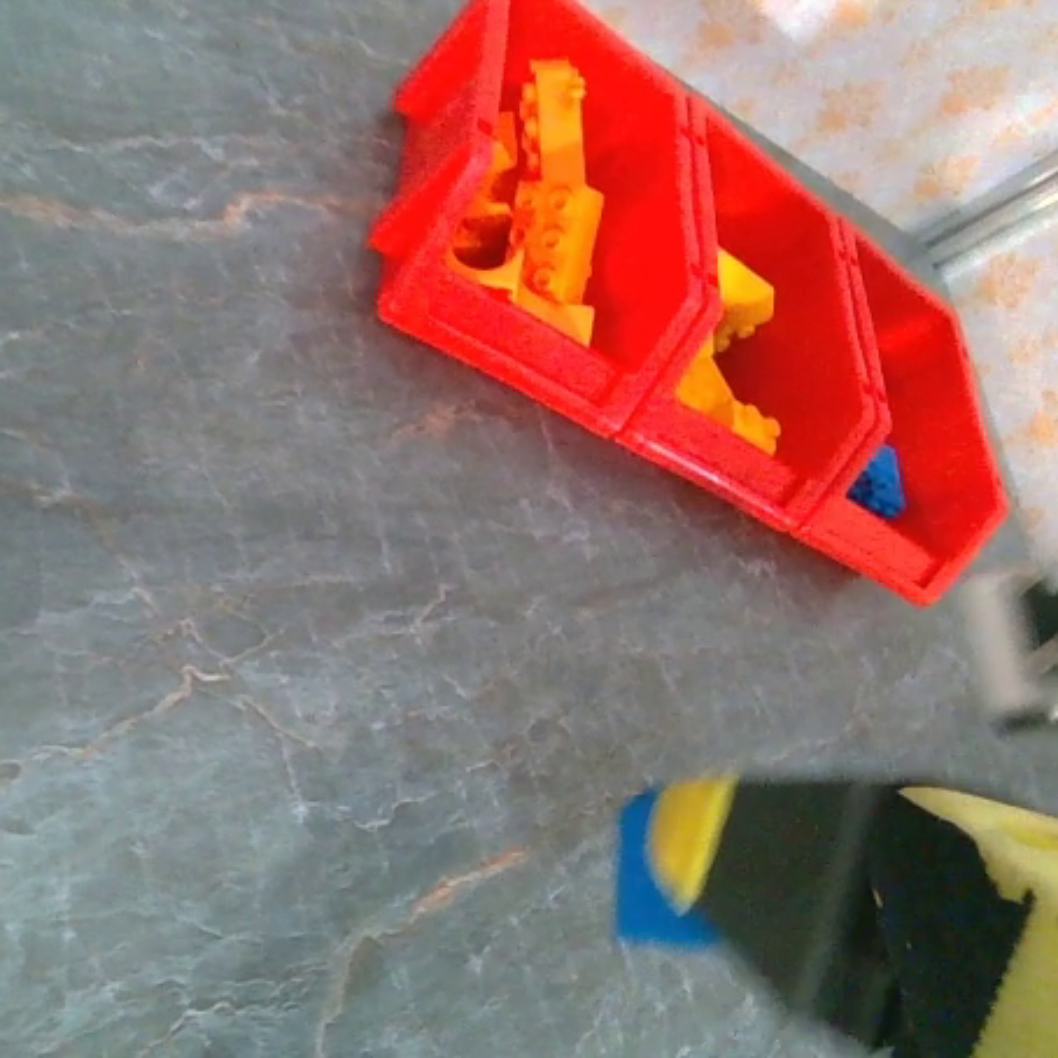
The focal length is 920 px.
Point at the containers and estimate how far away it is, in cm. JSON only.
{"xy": [490, 325], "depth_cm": 35.4}
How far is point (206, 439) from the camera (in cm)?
30.9
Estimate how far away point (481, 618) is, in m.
0.349
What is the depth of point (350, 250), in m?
0.381
